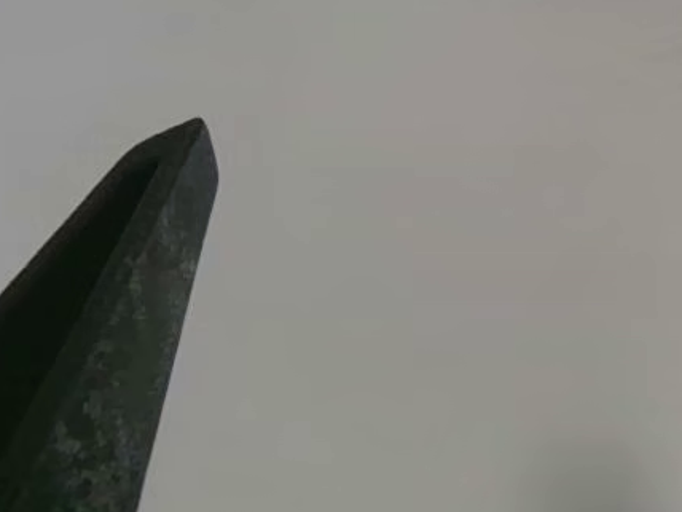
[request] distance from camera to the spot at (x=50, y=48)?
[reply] about 36.7 centimeters
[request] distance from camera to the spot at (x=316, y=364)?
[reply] about 24.1 centimeters
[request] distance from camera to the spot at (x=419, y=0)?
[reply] about 35.0 centimeters
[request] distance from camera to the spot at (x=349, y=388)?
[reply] about 23.5 centimeters
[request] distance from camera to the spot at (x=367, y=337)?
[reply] about 24.4 centimeters
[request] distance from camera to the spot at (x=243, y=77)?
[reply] about 33.3 centimeters
